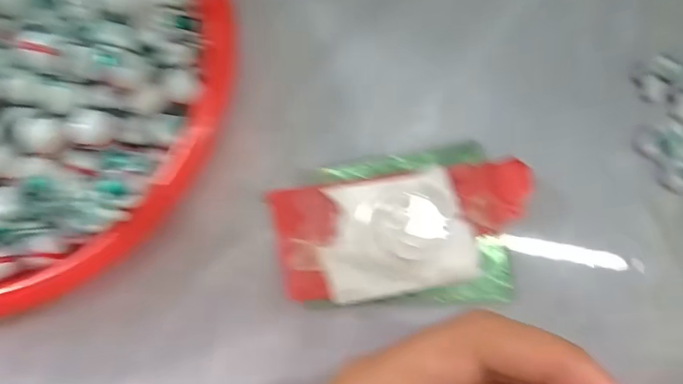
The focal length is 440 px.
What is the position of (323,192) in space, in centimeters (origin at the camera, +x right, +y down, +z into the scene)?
(-0.8, 0.0, 18.6)

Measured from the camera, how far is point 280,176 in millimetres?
191

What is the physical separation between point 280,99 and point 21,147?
99mm

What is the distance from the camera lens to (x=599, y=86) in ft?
0.664

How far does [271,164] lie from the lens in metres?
0.193

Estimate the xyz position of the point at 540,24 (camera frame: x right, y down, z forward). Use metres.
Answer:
(0.094, -0.078, 0.208)

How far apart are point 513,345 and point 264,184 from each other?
11.5cm

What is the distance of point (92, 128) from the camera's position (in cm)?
15.9

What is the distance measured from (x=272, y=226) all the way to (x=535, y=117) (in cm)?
12.8

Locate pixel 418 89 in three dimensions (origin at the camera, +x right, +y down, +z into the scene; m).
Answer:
(0.035, -0.047, 0.202)

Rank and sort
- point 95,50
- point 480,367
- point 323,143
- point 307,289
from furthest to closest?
point 323,143, point 307,289, point 95,50, point 480,367

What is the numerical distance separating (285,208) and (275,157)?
2.4 cm

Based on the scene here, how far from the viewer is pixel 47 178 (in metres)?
0.155

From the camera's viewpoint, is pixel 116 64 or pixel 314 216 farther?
pixel 314 216

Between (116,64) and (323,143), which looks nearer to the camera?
(116,64)

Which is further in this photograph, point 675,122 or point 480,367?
point 675,122

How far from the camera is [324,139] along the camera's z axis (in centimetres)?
19.9

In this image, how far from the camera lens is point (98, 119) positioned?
0.160 metres

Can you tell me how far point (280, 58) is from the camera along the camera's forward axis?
0.669 feet

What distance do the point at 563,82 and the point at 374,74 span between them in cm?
8.7

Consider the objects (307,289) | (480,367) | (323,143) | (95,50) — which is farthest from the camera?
(323,143)

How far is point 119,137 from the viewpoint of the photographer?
0.165 meters

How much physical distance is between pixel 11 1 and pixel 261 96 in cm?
9.4
